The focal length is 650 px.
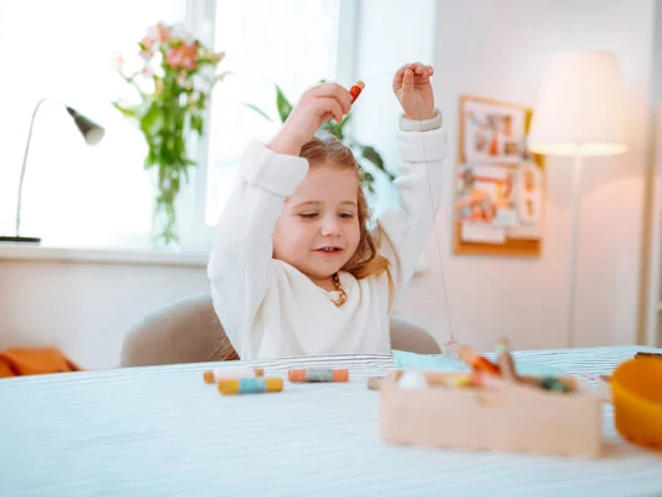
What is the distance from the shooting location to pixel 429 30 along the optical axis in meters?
2.39

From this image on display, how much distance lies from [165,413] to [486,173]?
2.14 m

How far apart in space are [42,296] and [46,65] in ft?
2.51

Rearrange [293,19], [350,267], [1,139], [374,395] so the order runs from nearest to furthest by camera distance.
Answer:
[374,395]
[350,267]
[1,139]
[293,19]

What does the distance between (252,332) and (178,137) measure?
1202 millimetres

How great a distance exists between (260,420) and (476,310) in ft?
6.94

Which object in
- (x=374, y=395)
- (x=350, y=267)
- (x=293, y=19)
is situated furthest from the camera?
(x=293, y=19)

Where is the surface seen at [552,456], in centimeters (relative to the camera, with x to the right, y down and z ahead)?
(15, 14, 43)

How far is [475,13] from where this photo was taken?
247cm

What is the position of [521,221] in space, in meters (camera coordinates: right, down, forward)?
(0.75, -0.11, 2.57)

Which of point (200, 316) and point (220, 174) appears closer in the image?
point (200, 316)

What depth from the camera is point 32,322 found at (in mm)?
1892

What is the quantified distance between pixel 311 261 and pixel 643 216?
2012 millimetres

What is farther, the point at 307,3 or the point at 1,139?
the point at 307,3

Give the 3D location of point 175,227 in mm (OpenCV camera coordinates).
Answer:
(-532, -70, 2232)

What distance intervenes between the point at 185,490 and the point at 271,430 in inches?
4.9

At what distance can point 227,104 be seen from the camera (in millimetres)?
2403

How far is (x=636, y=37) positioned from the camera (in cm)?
260

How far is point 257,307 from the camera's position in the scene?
3.39ft

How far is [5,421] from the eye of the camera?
497mm

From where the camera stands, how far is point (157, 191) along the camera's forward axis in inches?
84.8

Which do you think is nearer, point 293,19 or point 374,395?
point 374,395

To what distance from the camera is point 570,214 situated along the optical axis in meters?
2.71
